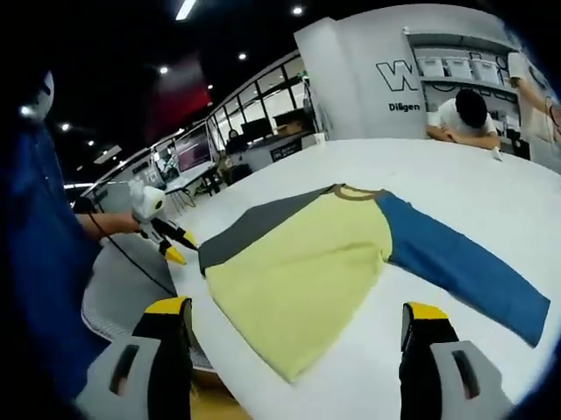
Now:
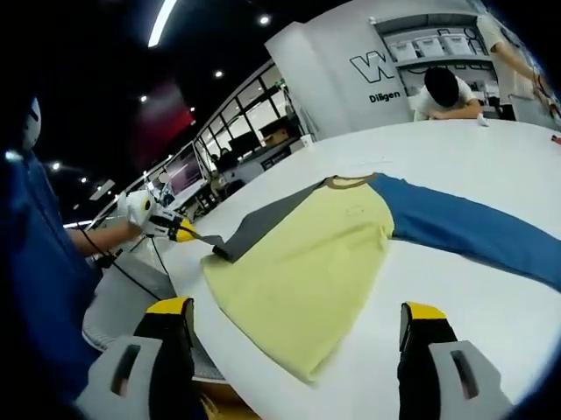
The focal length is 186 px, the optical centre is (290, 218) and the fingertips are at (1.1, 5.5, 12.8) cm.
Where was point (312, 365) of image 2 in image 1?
[297, 368]
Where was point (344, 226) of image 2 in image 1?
[343, 240]
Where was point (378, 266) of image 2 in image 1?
[369, 287]
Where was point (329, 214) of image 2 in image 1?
[331, 224]
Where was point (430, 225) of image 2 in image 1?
[426, 256]
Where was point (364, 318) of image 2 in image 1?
[349, 332]
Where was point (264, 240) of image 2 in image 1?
[263, 239]
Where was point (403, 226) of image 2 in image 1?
[400, 252]
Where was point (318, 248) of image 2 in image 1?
[315, 257]
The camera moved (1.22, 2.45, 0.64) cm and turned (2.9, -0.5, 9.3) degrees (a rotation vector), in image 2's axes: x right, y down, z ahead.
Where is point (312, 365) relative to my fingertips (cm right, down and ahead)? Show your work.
Match in image 1: (297, 368)
Lens distortion: too large to triangulate
Depth ≈ 13.4 cm
Right of the camera ≈ 2.1 cm
Down from the camera ≈ 13.9 cm
Offset = (right, down, depth) - fingertips = (2.1, 13.9, 13.4) - (1.1, 5.5, 12.8) = (1.0, 8.4, 0.6) cm
Between the fingers? no
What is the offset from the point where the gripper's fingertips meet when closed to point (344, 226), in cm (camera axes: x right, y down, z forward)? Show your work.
Match in image 1: (343, 240)
Lens distortion: too large to triangulate
Depth ≈ 30.3 cm
Right of the camera ≈ 9.0 cm
Down from the camera ≈ 1.3 cm
Offset = (right, down, depth) - fingertips = (9.0, 1.3, 30.3) - (1.1, 5.5, 12.8) = (7.9, -4.2, 17.5) cm
Between the fingers? no
